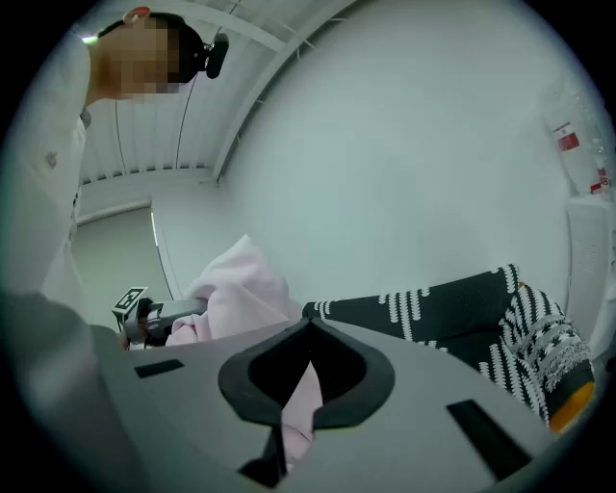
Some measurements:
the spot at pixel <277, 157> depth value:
1.19 metres.
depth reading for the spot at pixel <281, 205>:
1.28 metres.
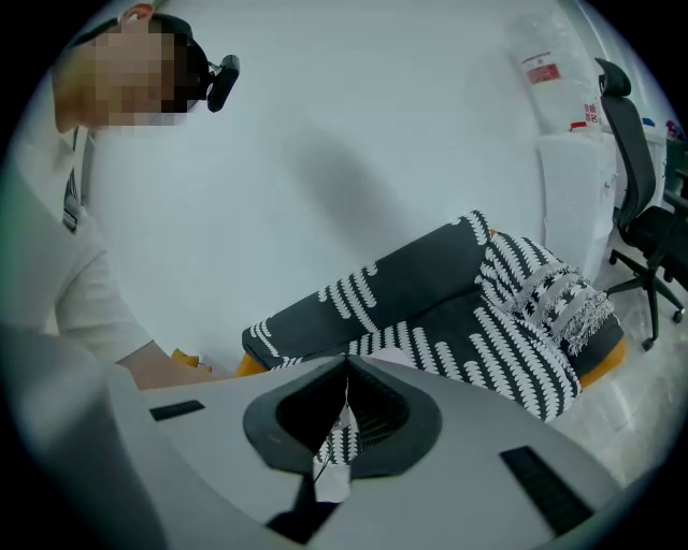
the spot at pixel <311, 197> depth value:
0.57 metres.
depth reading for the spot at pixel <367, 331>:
0.79 metres.
